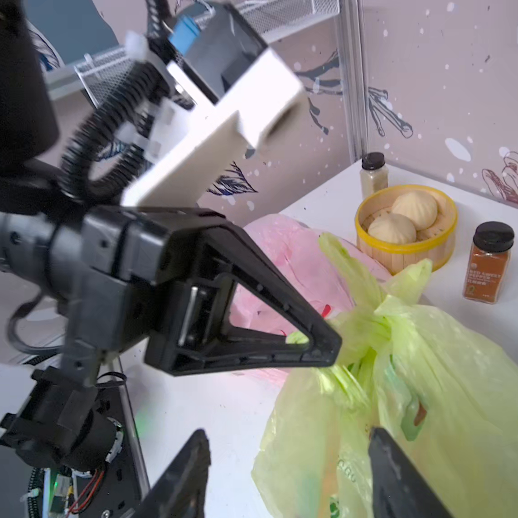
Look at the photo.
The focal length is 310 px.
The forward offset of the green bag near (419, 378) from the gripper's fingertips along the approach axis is 0.06 metres.
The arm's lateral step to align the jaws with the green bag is 0.07 metres to the right.
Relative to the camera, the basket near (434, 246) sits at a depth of 0.46 metres.
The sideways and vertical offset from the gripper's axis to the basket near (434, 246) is 0.22 metres to the right and 0.09 metres down.
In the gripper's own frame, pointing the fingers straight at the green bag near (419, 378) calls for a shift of 0.07 metres to the right and 0.03 metres down.
